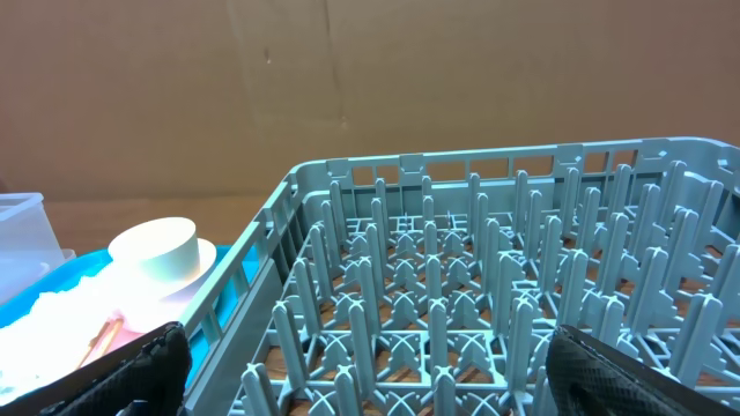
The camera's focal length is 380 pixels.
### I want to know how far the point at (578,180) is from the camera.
Roughly 44.6 cm

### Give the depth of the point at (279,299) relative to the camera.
Roughly 37.2 cm

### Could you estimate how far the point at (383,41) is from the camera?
Roughly 53.8 cm

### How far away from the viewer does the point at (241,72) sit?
Roughly 58.9 cm

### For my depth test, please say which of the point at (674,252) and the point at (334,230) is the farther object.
The point at (334,230)

